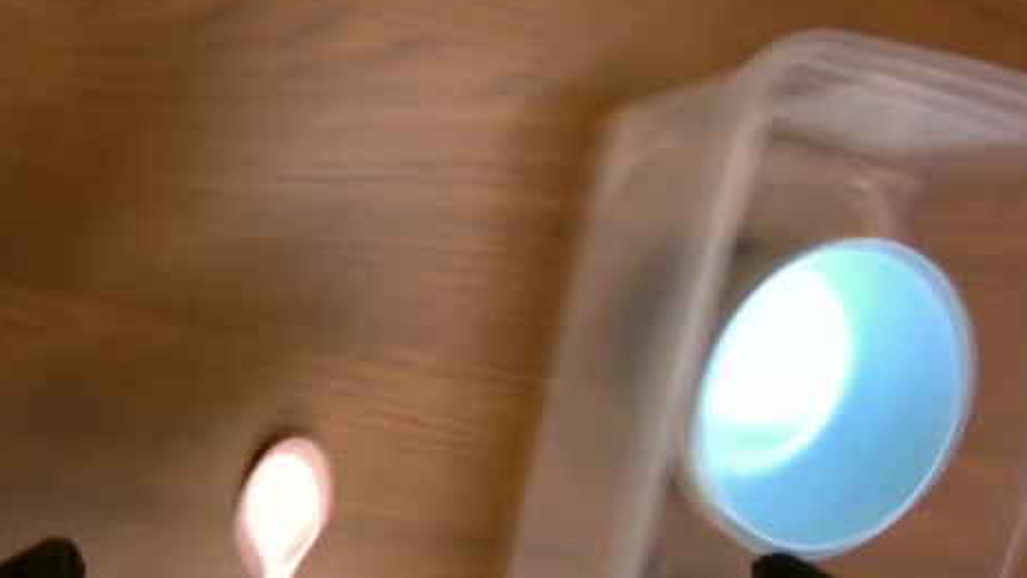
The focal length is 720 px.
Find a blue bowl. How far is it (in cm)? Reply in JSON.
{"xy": [839, 373], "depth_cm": 31.3}
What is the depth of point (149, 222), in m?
0.256
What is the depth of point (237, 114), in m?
0.256
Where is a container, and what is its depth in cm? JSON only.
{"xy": [868, 138], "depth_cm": 30.8}
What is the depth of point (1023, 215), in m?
0.356
